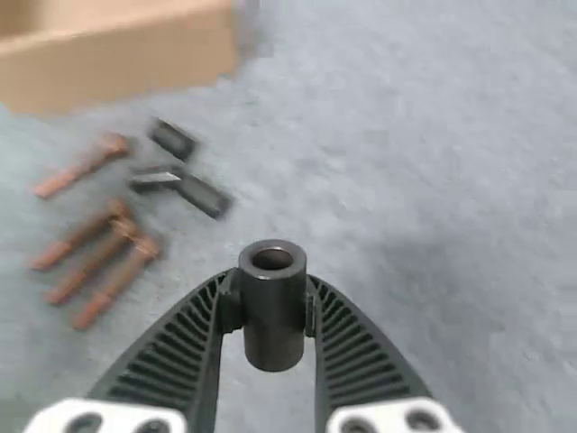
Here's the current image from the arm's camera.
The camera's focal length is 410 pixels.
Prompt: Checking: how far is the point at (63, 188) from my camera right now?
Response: 0.306 m

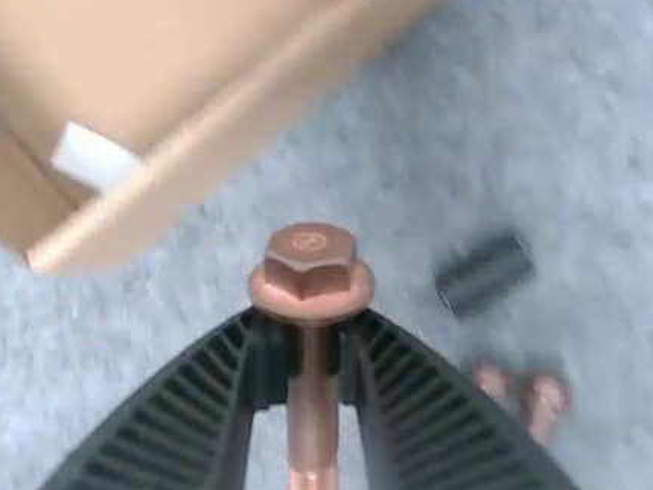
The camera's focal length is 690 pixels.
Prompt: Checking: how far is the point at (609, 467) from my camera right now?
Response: 0.254 m

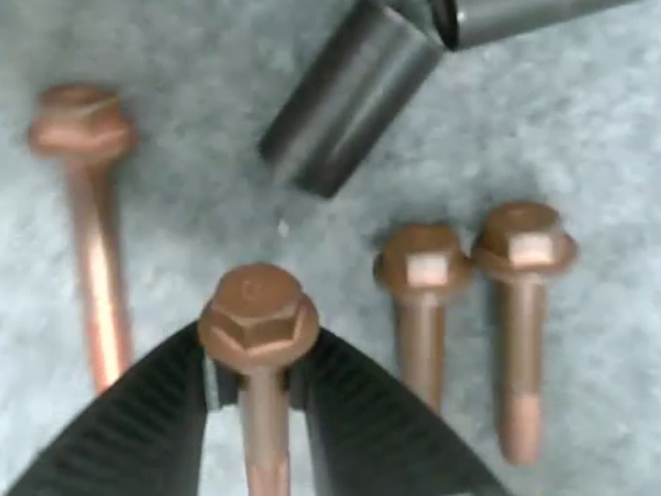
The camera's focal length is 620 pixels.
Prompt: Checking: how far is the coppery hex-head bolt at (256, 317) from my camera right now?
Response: 0.104 m

